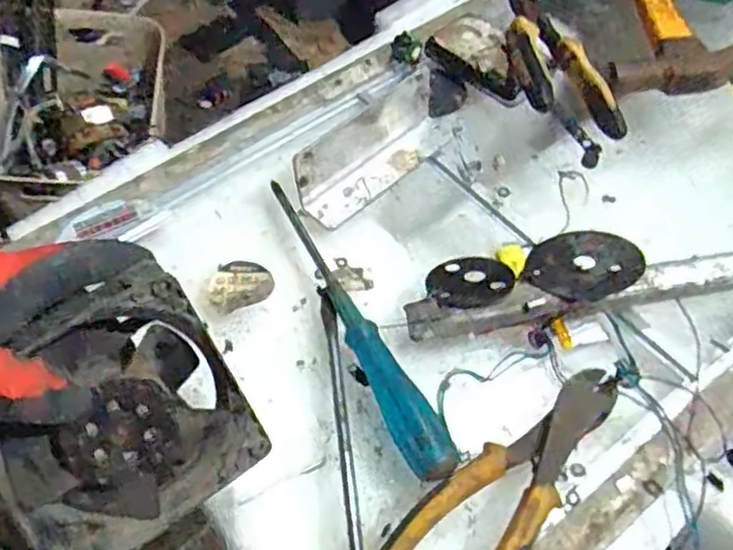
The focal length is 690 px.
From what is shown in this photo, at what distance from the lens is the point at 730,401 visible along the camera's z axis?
0.426 meters

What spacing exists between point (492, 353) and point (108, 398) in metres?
0.223

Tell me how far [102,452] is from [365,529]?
14.3 cm

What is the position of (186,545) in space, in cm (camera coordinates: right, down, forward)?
(-9.7, 14.7, 37.6)

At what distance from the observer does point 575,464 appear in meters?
0.394

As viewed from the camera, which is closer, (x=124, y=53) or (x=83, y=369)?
(x=83, y=369)

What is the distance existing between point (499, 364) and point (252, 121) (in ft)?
0.925

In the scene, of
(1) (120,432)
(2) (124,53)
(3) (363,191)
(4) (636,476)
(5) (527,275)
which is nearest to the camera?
(1) (120,432)

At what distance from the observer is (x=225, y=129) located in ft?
1.830

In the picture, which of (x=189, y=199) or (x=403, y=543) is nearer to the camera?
(x=403, y=543)

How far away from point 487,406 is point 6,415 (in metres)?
0.255

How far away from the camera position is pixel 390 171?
0.523 metres

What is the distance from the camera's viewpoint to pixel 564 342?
1.414ft

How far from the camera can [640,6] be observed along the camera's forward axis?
0.607 meters

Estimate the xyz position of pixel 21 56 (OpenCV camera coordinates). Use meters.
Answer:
(-0.418, -0.264, 0.842)

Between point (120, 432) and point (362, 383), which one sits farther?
point (362, 383)

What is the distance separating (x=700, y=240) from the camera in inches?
19.20

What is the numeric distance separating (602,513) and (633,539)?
0.028m

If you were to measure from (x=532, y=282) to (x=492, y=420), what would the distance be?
92 mm

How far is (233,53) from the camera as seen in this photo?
3.529 ft

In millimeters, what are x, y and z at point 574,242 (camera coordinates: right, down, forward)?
(139, -21, 465)

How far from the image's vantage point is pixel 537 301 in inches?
16.59

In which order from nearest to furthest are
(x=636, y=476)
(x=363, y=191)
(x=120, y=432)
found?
(x=120, y=432)
(x=636, y=476)
(x=363, y=191)
